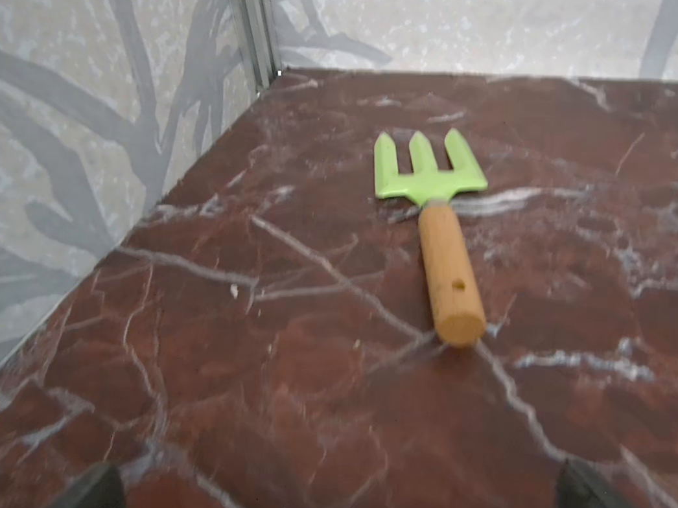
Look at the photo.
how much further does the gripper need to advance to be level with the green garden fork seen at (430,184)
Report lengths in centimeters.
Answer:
Roughly 20.0 centimeters.
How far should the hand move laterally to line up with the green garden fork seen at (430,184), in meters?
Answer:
Right 0.061 meters.
